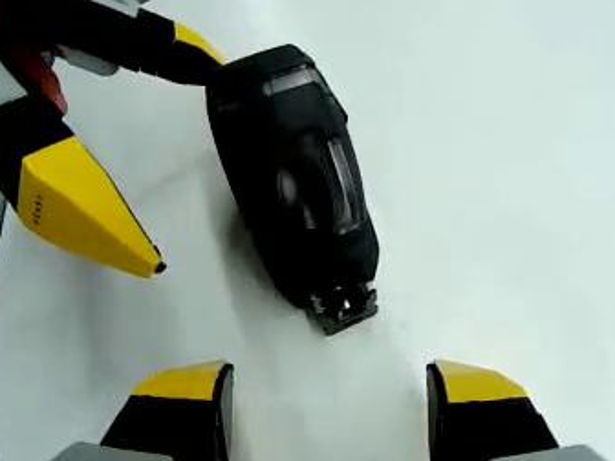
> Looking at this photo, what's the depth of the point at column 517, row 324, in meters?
0.146 m from the camera.
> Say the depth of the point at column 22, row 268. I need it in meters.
It's 0.209 m away.
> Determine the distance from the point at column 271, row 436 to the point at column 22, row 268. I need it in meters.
That's roughly 0.195 m.
